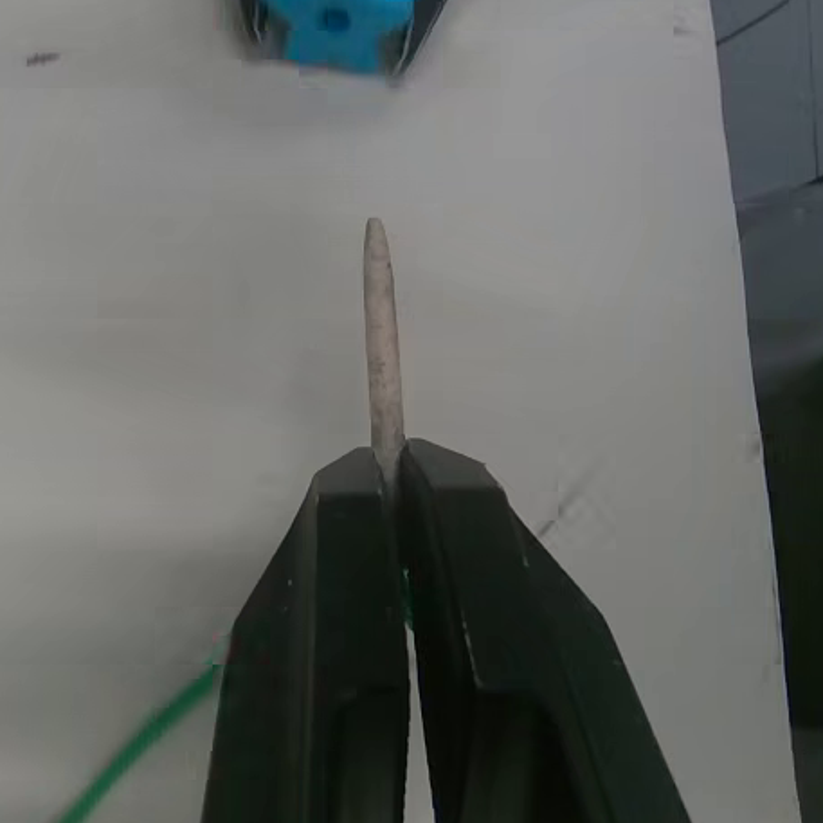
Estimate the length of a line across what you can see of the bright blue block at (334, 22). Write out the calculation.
Physical span ≈ 2.7 cm
Edge pixels: (287, 22), (409, 22)
Apparent span = 409 − 287 = 122 px
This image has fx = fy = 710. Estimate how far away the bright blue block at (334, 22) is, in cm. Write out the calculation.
Depth = focal length × physical span ÷ apparent span = 710 × 2.7 ÷ 122 = 15.7 cm
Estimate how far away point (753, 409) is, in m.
0.15
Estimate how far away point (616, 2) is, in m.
0.18
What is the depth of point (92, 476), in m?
0.13
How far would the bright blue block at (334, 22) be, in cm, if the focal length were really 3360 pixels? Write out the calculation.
Depth = focal length × physical span ÷ apparent span = 3360 × 2.7 ÷ 122 = 74.4 cm
